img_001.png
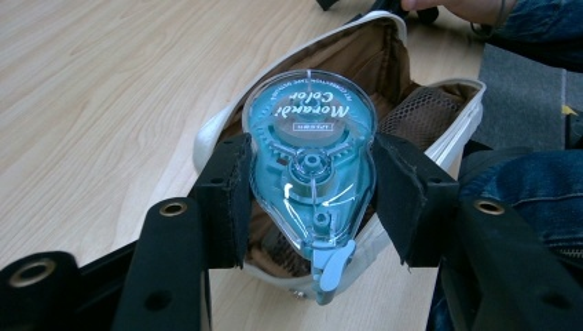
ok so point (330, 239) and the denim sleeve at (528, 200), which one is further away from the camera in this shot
the denim sleeve at (528, 200)
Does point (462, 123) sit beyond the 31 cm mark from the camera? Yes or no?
no
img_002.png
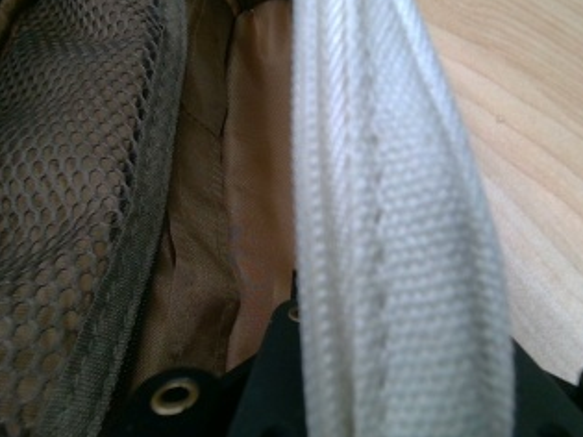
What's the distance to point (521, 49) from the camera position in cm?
19.2 cm
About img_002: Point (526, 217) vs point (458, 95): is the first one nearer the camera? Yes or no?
yes
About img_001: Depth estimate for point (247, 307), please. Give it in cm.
21.3 cm
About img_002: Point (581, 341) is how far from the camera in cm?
13.2 cm
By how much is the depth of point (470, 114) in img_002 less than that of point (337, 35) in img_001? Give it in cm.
3.0 cm
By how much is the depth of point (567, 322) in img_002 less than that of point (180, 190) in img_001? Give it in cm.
11.8 cm
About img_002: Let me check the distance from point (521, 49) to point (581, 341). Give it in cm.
14.2 cm
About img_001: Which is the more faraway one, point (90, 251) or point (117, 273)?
point (90, 251)
